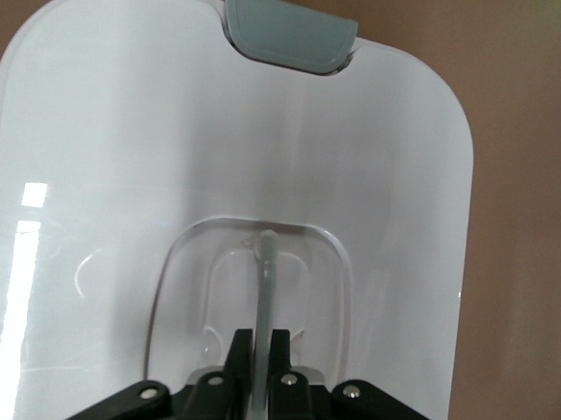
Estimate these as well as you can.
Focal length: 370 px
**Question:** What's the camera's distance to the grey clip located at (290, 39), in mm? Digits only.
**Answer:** 196

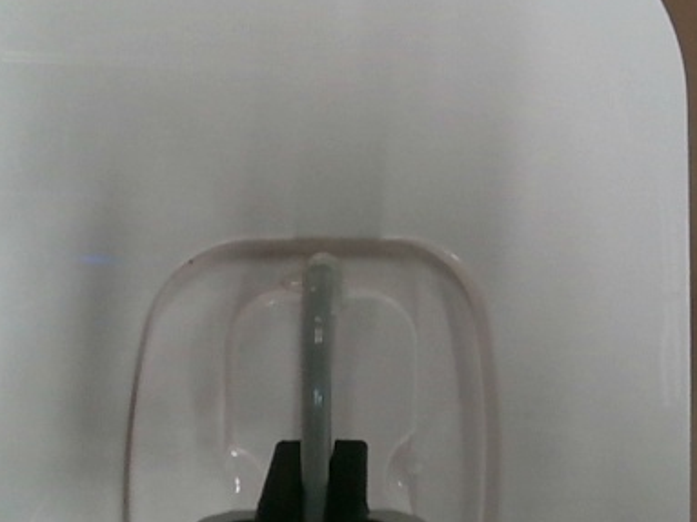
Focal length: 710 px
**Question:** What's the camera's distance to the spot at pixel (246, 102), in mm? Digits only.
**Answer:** 194

